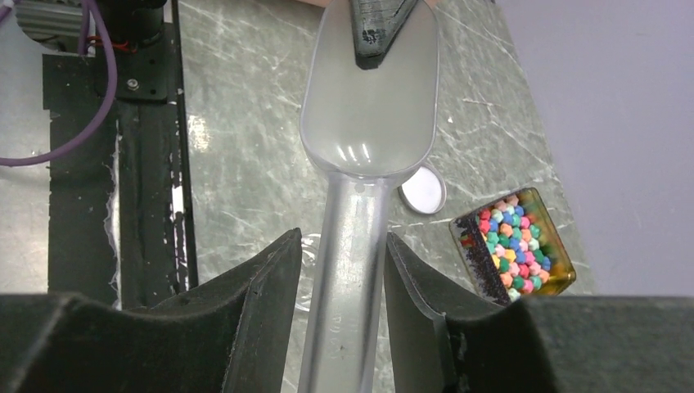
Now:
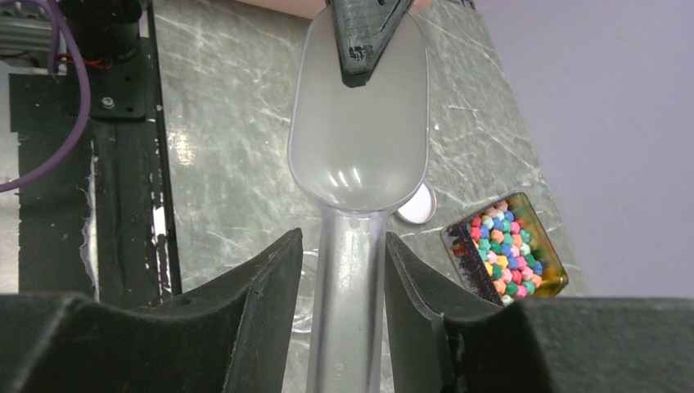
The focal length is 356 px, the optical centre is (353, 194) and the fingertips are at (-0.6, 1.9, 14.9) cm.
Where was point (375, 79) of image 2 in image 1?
[387, 63]
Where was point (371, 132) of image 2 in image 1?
[380, 111]
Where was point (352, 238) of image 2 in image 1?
[357, 202]
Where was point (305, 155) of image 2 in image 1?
[317, 128]
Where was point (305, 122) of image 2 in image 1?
[319, 100]
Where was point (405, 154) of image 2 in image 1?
[413, 132]
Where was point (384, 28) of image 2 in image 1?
[397, 13]
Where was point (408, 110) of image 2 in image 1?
[417, 93]
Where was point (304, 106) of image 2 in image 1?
[317, 85]
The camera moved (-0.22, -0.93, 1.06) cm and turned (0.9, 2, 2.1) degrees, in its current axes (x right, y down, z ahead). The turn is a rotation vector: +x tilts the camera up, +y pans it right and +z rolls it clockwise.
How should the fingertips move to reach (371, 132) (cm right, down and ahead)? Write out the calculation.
In image 1: (380, 111)
Lens distortion: small
With the camera's turn undone = (380, 111) rotated by (-0.9, -2, -2.1) degrees = (365, 116)
Disparity in y = 116 - 132 = -16 px
Pixels from centre = 116 - 194 = -78 px
Depth = (focal length · move down - pixels from centre · move ahead) / disparity = (356 · (-0.93) - (-78) · 1.06) / (-16) = (-331.08 - (-82.68)) / (-16) = -248.4 / (-16) = 15.5 cm
Right of the camera = (x - centre x) · depth / focal length = (371 - 353) · 15.5 / 356 = 0.8 cm
Down from the camera = (y - centre y) · depth / focal length = (132 - 194) · 15.5 / 356 = -2.7 cm
From the fingertips = (right, down, depth) - fingertips = (0.8, -2.7, 15.5) - (-0.6, 1.9, 14.9) = (1.4, -4.6, 0.6) cm
Is that point where the fingertips would close? no
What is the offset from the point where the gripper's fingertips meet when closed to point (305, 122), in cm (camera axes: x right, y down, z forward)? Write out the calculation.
In image 1: (319, 100)
Lens distortion: small
With the camera's turn undone = (319, 100) rotated by (-0.9, -2, -2.1) degrees = (303, 107)
Disparity in y = 107 - 122 = -15 px
Pixels from centre = 107 - 194 = -87 px
Depth = (focal length · move down - pixels from centre · move ahead) / disparity = (356 · (-0.93) - (-87) · 1.06) / (-15) = (-331.08 - (-92.22)) / (-15) = -238.86 / (-15) = 15.9 cm
Right of the camera = (x - centre x) · depth / focal length = (305 - 353) · 15.9 / 356 = -2.1 cm
Down from the camera = (y - centre y) · depth / focal length = (122 - 194) · 15.9 / 356 = -3.2 cm
From the fingertips = (right, down, depth) - fingertips = (-2.1, -3.2, 15.9) - (-0.6, 1.9, 14.9) = (-1.5, -5.1, 1.0) cm
Is that point where the fingertips would close? no
